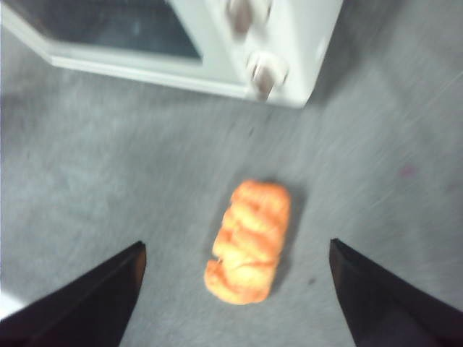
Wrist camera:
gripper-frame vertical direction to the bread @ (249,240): down
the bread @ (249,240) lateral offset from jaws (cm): right: 1.0
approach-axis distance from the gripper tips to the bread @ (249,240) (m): 0.135
